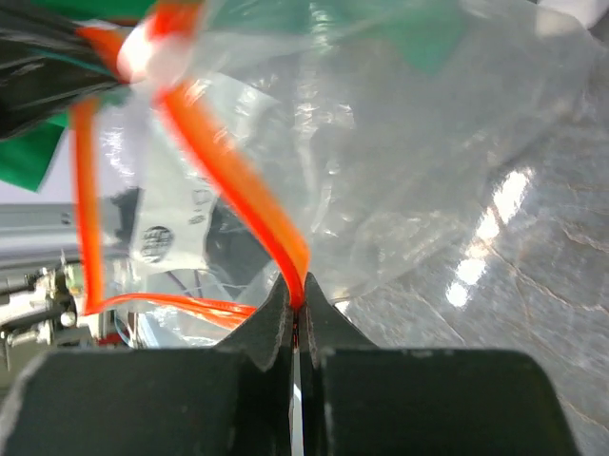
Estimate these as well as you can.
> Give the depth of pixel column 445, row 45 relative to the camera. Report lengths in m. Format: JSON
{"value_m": 0.281}
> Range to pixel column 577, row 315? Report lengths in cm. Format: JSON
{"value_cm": 22.8}
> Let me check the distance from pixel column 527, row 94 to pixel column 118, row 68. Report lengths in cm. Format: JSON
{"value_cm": 24.3}
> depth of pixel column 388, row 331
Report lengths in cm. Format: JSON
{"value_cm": 34.6}
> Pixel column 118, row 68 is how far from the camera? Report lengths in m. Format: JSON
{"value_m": 0.170}
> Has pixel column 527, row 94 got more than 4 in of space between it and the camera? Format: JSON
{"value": true}
